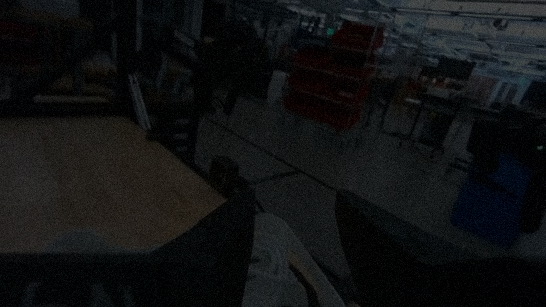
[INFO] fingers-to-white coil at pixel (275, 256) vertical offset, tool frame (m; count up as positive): -0.086
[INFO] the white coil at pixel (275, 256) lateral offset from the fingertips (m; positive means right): -0.011
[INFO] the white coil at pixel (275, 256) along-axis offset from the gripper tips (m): 0.073
